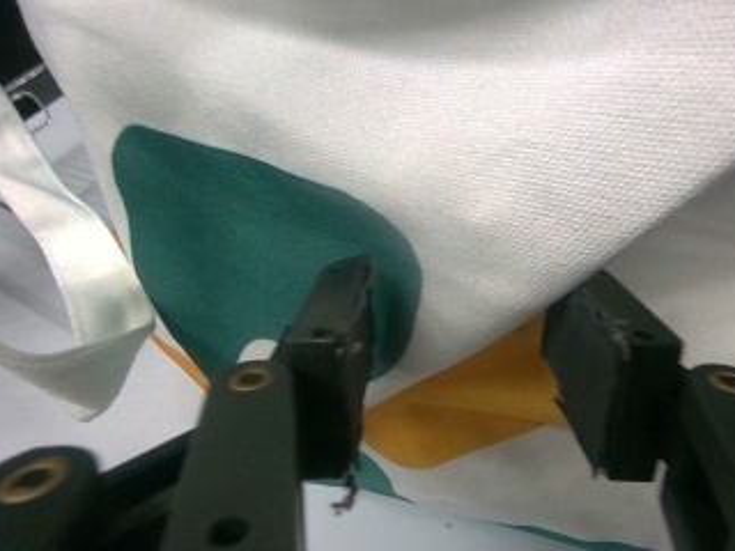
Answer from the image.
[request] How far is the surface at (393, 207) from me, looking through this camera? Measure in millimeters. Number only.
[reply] 104
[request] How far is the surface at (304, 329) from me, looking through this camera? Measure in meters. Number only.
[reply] 0.079
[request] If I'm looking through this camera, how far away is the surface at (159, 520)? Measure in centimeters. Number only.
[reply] 6.6
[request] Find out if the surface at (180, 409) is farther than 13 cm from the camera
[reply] yep
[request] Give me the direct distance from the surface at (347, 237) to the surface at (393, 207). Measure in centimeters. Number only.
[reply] 2.1
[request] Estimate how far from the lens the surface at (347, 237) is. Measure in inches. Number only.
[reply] 4.8
